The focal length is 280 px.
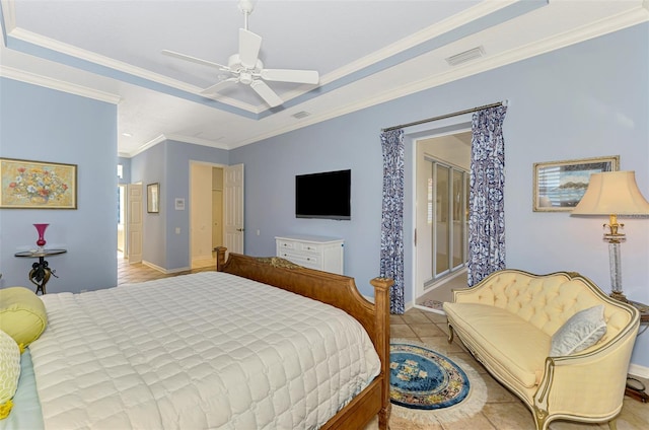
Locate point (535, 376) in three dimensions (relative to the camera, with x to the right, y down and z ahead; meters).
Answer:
(1.22, 0.93, 1.59)

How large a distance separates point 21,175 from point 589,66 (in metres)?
5.78

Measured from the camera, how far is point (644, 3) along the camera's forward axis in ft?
6.66

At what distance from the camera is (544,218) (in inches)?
99.7

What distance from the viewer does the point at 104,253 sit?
148 inches

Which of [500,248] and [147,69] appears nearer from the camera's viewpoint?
[500,248]

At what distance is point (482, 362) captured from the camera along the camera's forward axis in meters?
2.04

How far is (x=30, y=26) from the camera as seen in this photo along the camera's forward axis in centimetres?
255

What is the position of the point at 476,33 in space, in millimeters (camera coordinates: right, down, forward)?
(1288, -1537, 2352)

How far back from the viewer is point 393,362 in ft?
7.84

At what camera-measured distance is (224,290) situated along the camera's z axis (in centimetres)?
212

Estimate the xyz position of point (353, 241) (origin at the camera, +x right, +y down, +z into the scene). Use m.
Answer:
(0.42, 0.39, 4.00)

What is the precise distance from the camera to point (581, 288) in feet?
6.51

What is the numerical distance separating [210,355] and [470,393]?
187 cm

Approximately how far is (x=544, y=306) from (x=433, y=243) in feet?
8.19

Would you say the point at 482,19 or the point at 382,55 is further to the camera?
the point at 382,55

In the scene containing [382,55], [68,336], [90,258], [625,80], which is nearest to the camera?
[68,336]

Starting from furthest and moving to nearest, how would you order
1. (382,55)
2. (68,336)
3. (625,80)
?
(382,55)
(625,80)
(68,336)

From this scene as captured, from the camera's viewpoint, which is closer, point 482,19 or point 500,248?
point 482,19

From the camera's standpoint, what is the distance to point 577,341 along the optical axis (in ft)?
5.16

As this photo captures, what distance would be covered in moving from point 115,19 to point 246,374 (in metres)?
3.11

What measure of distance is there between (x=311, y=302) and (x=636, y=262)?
253cm

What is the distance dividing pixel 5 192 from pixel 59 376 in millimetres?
3401
